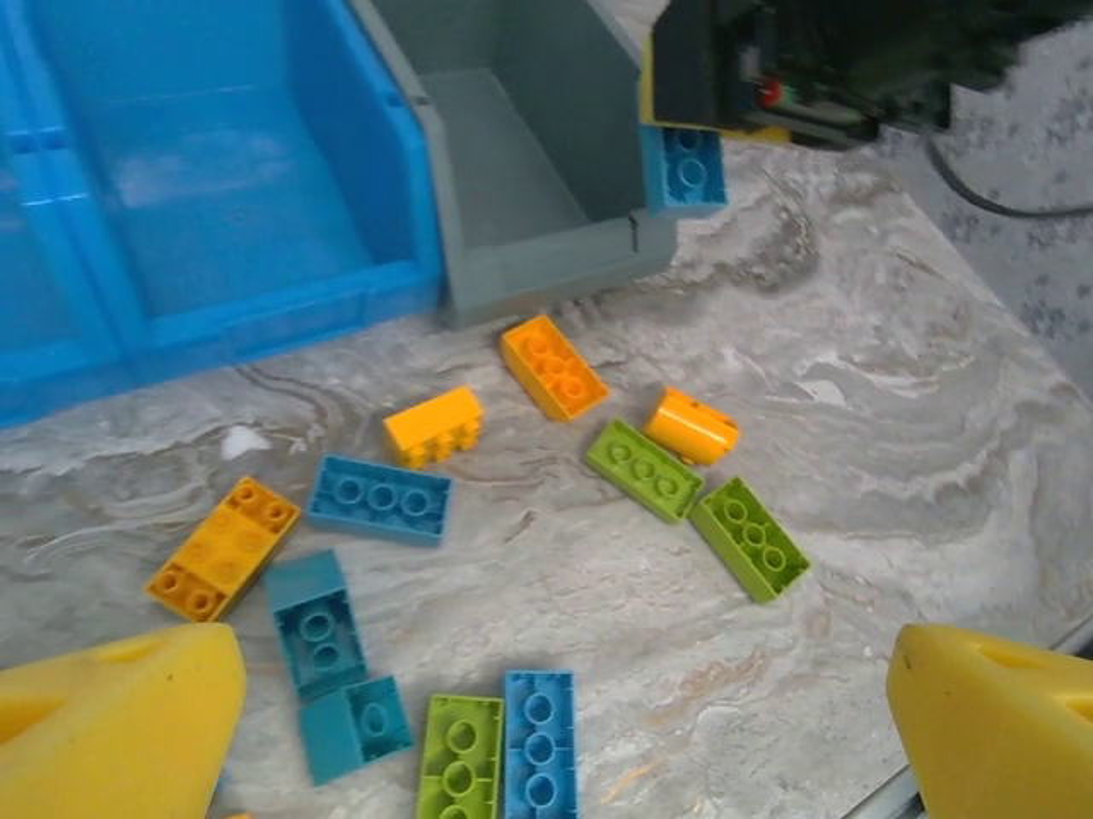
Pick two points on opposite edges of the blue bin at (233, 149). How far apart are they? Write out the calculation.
Real size ≈ 15.3 cm
Edge pixels: (50, 197), (411, 115)
Size in the image = √((411 - 50)² + (197 - 115)²) = 370 px
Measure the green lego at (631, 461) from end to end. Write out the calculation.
Real size ≈ 6.6 cm
Edge pixels: (598, 437), (692, 505)
Size in the image = √((692 - 598)² + (505 - 437)²) = 116 px
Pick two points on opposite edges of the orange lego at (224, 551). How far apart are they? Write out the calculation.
Real size ≈ 3.4 cm
Edge pixels: (199, 528), (255, 578)
Size in the image = √((255 - 199)² + (578 - 528)²) = 75 px
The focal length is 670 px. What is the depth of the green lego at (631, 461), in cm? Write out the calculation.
Depth = focal length · real size / size in the image = 670 · 6.6 / 116 = 38.1 cm
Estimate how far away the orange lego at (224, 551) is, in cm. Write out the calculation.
Depth = focal length · real size / size in the image = 670 · 3.4 / 75 = 30.4 cm
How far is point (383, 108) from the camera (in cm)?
32.1
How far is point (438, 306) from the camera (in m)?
0.38
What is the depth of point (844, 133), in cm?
24.4
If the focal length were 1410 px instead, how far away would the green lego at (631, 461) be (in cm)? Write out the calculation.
Depth = focal length · real size / size in the image = 1410 · 6.6 / 116 = 80.2 cm
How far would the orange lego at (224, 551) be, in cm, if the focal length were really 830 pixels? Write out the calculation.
Depth = focal length · real size / size in the image = 830 · 3.4 / 75 = 37.6 cm
